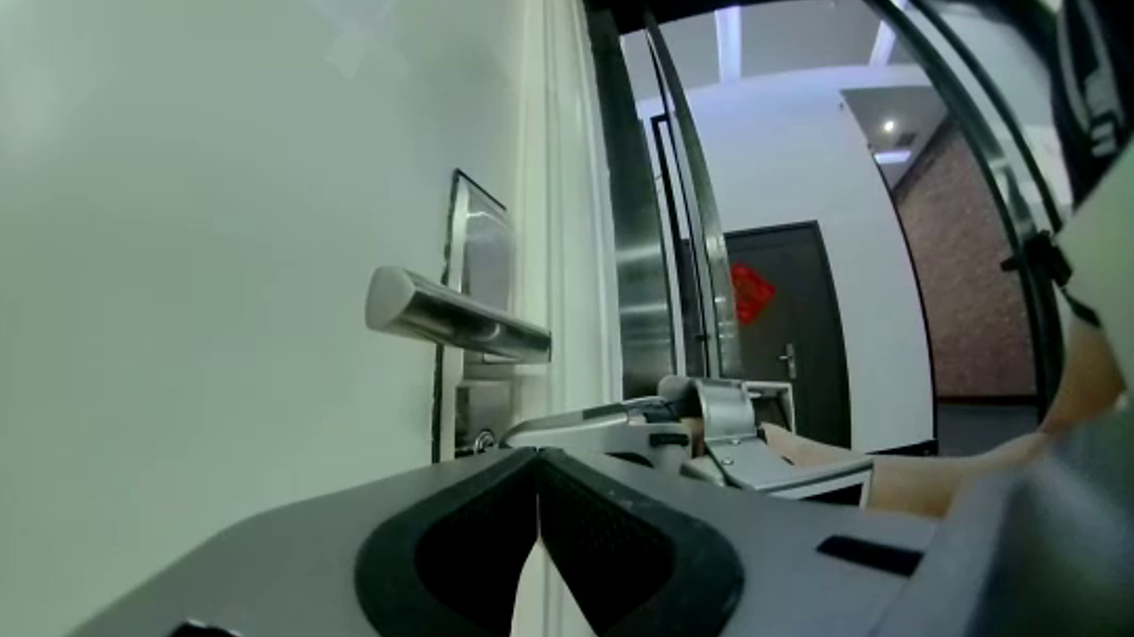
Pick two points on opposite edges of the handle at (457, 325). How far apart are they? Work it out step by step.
Real size ≈ 2.0 cm
Edge pixels: (453, 347), (464, 296)
Apparent size = √((464 − 453)² + (347 − 296)²) = 52 px
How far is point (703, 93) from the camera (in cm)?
300.9
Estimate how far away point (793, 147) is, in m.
2.607
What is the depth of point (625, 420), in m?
0.167
